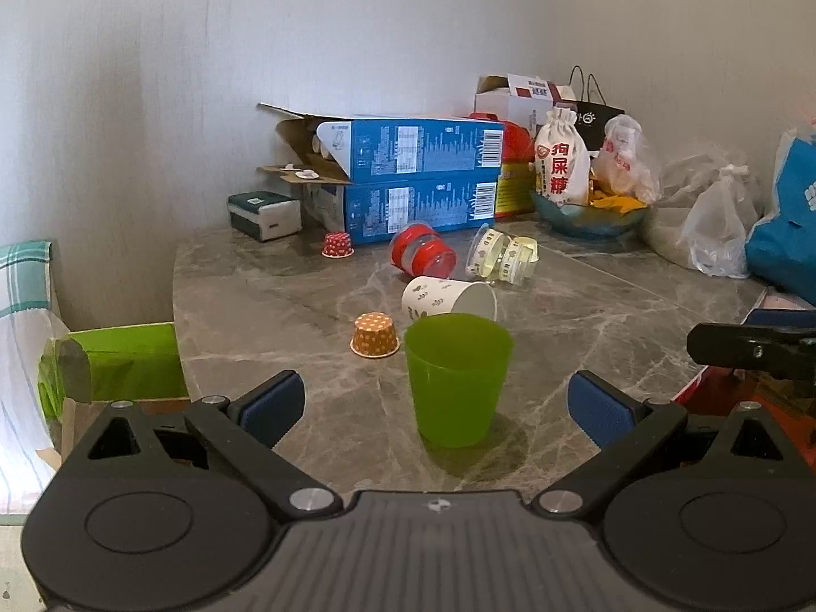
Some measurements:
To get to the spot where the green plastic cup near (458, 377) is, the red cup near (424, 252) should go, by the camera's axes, 3 centimetres right, 9 centimetres down and 27 centimetres back.
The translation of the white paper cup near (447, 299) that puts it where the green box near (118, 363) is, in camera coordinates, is 38 centimetres left, 8 centimetres down and 1 centimetre back.
